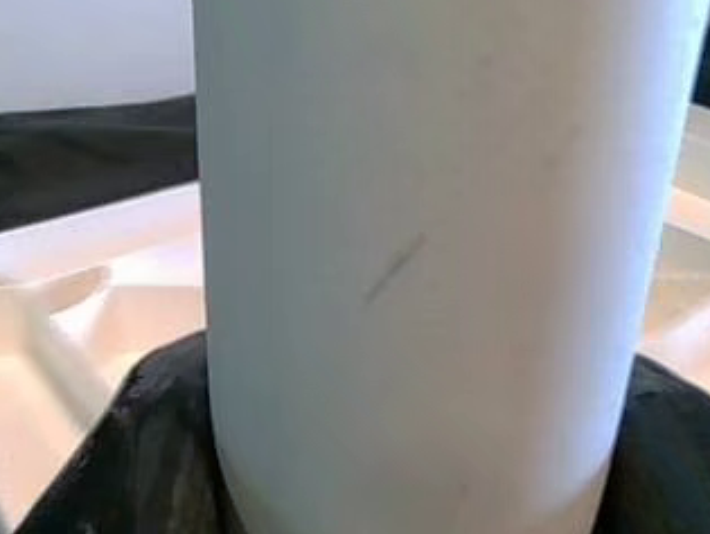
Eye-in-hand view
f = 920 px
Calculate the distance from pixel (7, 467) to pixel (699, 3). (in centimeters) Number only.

27.9

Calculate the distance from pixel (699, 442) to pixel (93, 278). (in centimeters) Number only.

35.2

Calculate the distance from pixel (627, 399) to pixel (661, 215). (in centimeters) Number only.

1.7

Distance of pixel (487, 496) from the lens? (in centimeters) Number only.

6.4

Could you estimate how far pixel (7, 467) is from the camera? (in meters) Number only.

0.290

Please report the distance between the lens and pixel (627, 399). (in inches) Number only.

2.9

